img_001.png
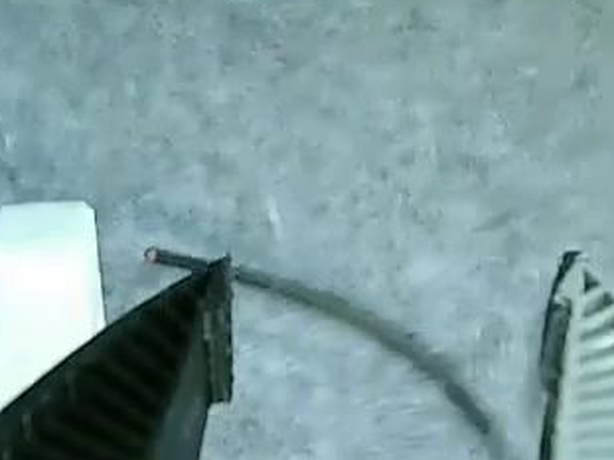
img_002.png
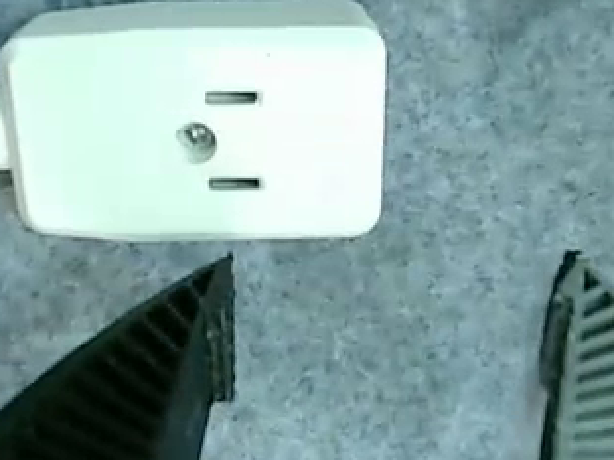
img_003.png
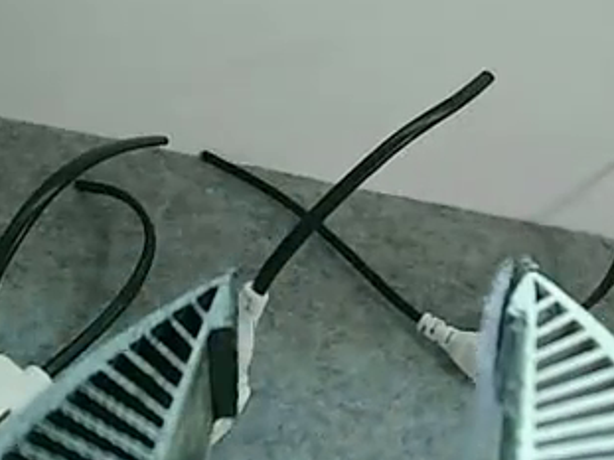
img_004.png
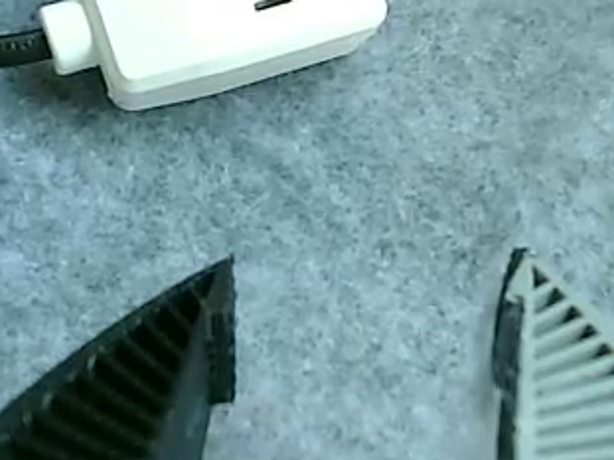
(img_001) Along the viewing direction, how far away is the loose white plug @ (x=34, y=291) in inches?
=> 6.2 inches
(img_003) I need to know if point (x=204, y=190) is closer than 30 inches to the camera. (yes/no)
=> Yes
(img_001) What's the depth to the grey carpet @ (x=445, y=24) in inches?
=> 7.9 inches
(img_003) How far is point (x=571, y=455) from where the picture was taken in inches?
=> 3.4 inches
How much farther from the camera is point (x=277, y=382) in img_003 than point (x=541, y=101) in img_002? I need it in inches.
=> 8.3 inches
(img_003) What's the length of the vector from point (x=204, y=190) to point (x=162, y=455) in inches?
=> 12.4 inches
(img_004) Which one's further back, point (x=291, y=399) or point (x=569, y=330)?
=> Point (x=291, y=399)
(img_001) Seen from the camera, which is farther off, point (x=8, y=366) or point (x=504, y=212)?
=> Point (x=504, y=212)
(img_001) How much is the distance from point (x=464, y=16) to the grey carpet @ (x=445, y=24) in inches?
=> 0.2 inches
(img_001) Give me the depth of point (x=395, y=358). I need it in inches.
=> 8.5 inches
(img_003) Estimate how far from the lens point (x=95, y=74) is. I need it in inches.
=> 15.1 inches
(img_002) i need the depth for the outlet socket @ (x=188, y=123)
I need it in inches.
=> 4.5 inches
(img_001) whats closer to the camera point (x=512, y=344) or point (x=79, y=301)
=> Point (x=79, y=301)
